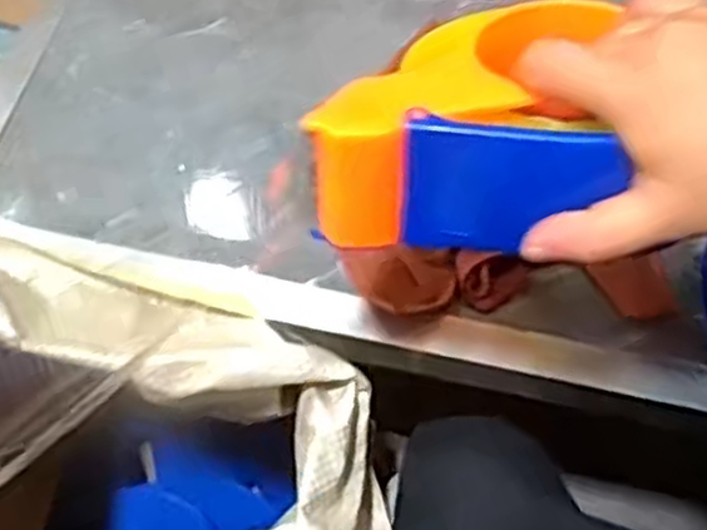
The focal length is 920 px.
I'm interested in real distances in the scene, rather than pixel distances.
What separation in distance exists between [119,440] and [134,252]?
34.4cm

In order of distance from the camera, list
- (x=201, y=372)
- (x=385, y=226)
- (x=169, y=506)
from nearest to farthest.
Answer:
(x=385, y=226) < (x=201, y=372) < (x=169, y=506)

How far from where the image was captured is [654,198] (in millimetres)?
332

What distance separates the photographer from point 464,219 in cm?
36.5

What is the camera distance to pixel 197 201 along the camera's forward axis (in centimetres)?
55.3

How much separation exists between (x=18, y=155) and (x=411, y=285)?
259 mm

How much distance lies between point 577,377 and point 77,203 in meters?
0.309

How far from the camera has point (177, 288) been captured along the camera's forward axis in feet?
1.730

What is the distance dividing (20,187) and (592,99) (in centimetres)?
36.7

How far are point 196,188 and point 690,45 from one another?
32.0 centimetres

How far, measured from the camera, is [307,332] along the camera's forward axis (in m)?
0.518

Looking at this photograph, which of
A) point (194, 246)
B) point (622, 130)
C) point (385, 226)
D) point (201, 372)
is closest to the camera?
point (622, 130)

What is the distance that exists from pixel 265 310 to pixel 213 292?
0.031 metres

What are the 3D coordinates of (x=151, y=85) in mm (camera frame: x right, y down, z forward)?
(-134, -119, 595)

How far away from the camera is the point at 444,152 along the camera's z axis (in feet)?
1.138

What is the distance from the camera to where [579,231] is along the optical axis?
349mm

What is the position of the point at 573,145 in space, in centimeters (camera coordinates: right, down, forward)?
(8.1, -4.4, 33.7)

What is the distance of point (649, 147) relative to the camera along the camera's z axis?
1.074 ft

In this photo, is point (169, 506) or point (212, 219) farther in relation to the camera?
point (169, 506)

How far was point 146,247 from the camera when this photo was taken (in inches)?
21.31

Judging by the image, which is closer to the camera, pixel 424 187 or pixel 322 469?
pixel 424 187

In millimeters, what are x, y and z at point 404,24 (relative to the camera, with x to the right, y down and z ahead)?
(36, -171, 636)

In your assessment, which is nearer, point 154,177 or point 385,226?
point 385,226
